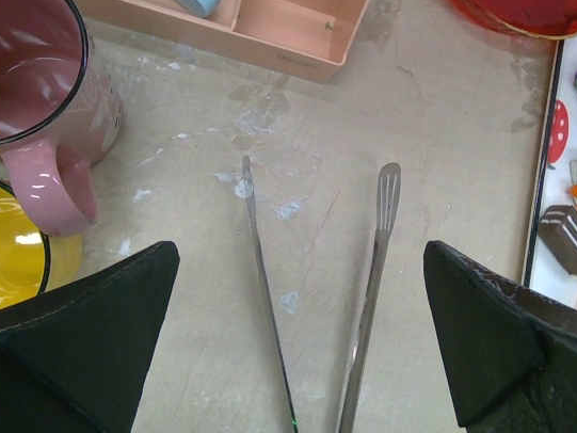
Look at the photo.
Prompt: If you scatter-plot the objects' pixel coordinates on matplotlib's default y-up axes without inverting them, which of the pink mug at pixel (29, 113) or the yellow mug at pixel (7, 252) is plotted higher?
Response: the yellow mug

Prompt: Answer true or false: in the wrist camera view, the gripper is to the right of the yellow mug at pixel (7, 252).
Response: true

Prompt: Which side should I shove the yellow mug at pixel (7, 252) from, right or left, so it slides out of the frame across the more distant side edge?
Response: left

